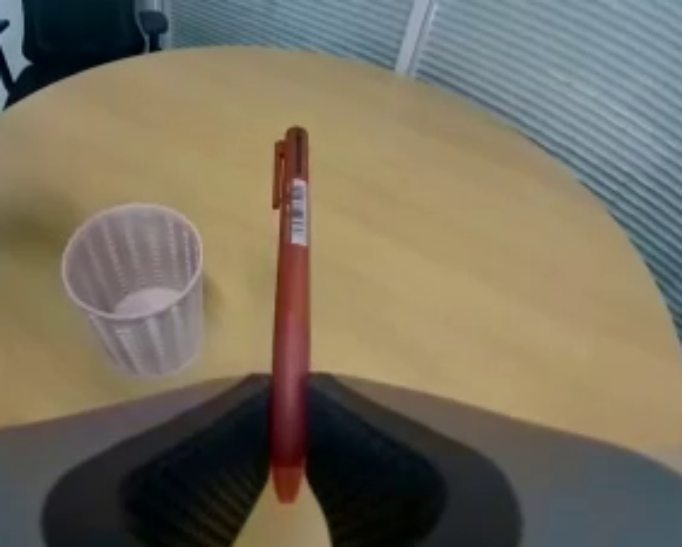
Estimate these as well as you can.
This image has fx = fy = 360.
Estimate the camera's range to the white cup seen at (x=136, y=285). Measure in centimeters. 26.5 cm.
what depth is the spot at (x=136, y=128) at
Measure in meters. 0.398 m.
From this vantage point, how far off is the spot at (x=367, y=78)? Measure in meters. 0.654 m.
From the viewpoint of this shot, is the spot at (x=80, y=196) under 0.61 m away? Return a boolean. True
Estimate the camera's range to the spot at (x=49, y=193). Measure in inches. 12.0 in.
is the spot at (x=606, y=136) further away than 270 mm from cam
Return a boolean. True
